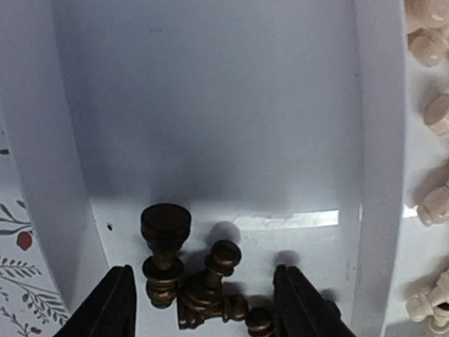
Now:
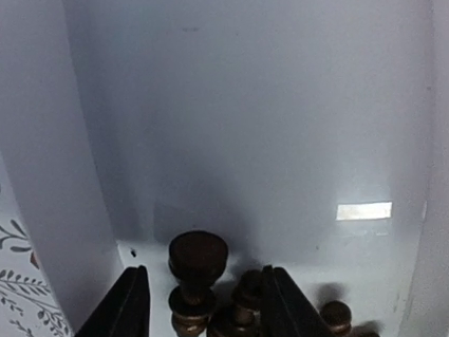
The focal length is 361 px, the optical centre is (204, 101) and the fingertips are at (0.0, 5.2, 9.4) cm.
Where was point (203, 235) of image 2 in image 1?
[170, 207]
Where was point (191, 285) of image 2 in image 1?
[162, 250]
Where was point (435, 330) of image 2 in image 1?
[384, 297]
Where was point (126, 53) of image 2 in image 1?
[104, 51]
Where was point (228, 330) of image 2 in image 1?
[199, 292]
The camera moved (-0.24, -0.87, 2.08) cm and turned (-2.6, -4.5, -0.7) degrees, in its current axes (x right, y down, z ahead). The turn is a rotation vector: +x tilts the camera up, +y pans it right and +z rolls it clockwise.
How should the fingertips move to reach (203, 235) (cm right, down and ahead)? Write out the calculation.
In image 1: (170, 207)
Lens distortion: small
With the camera's turn undone = (170, 207) rotated by (2.6, 4.5, 0.7) degrees = (198, 189)
Parallax in y = 189 - 235 = -46 px
Pixels from centre = 189 - 101 = 88 px
Depth = (focal length * move down - pixels from centre * move ahead) / parallax = (361 * (-0.87) - 88 * 2.08) / (-46) = (-314.07 - 183.04) / (-46) = -497.11 / (-46) = 10.8 cm
Right of the camera ~ 0.0 cm
Down from the camera ~ 4.2 cm
From the fingertips = (right, down, depth) - fingertips = (0.0, 4.2, 10.8) - (0.0, 5.2, 9.4) = (0.0, -1.0, 1.4) cm
If I closed now, would that point be between the fingertips? no
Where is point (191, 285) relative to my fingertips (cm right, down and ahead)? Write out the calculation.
In image 1: (162, 250)
Lens distortion: too large to triangulate
Depth by eye ~ 9.6 cm
Right of the camera ~ -0.4 cm
Down from the camera ~ 5.4 cm
From the fingertips = (right, down, depth) - fingertips = (-0.4, 5.4, 9.6) - (0.0, 5.2, 9.4) = (-0.4, 0.2, 0.2) cm
If I closed now, would that point be between the fingertips? yes
